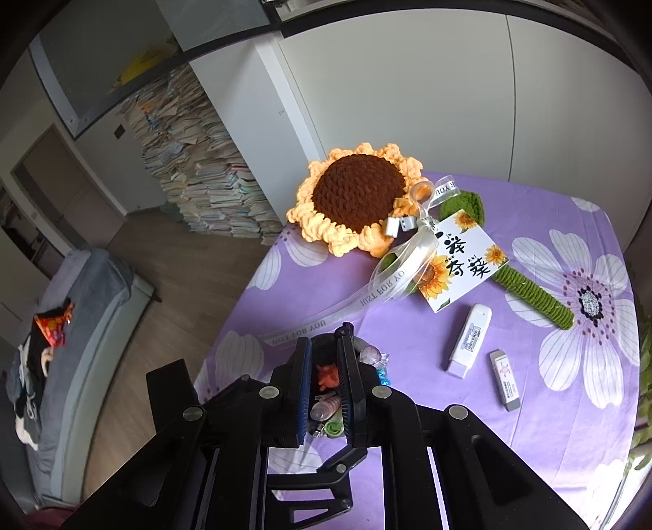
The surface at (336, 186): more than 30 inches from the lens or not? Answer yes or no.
no
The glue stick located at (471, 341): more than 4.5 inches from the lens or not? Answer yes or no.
yes
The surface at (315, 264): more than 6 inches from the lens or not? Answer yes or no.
yes
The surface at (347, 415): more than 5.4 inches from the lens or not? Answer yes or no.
no
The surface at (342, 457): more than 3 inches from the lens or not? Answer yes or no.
yes
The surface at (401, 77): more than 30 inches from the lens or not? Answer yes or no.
no
